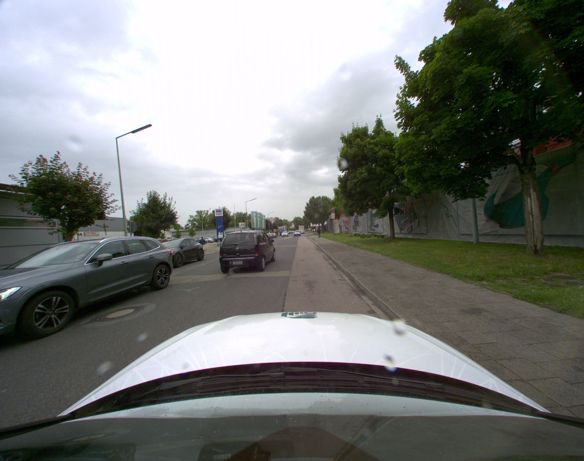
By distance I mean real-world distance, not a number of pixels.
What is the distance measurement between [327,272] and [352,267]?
891 mm

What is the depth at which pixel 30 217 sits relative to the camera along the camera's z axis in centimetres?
1339

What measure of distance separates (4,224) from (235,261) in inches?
718

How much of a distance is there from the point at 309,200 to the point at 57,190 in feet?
177

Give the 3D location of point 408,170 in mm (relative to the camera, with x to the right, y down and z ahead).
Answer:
(3867, -1997, 7549)

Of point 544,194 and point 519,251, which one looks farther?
point 544,194

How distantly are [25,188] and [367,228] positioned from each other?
89.3 feet

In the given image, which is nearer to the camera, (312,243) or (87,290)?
(87,290)

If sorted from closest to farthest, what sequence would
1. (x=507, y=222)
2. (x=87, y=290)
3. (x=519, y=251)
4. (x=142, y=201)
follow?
(x=87, y=290)
(x=519, y=251)
(x=507, y=222)
(x=142, y=201)

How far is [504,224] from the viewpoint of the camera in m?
9.53

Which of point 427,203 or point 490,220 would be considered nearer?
point 490,220

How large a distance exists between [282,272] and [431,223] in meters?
12.2

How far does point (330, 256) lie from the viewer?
11.5m

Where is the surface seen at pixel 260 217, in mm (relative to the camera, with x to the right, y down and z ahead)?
(-9161, -2999, 56236)

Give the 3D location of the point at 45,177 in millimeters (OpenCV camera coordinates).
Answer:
(-13594, -2762, 11861)

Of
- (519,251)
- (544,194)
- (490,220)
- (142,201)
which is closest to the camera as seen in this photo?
(519,251)

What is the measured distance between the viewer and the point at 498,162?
6767 millimetres

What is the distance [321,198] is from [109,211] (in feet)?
161

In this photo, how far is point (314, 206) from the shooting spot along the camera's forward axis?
59608mm

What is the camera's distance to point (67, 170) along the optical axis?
11.4 m

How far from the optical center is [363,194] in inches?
597

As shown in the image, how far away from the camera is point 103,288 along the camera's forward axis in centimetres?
469

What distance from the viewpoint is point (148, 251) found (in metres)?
6.20
